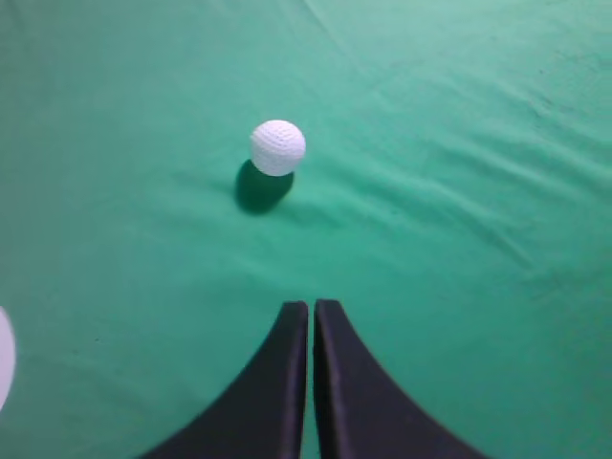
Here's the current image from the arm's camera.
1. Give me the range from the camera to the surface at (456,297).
About 0.320 meters.
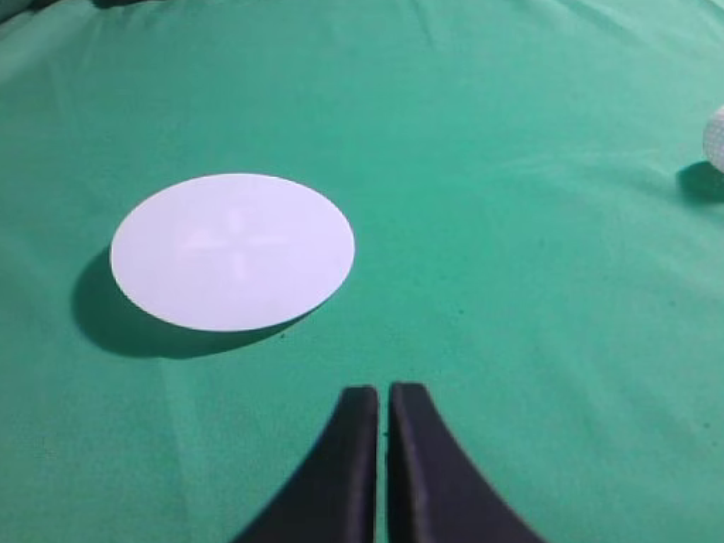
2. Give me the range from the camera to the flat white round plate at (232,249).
About 0.346 meters.
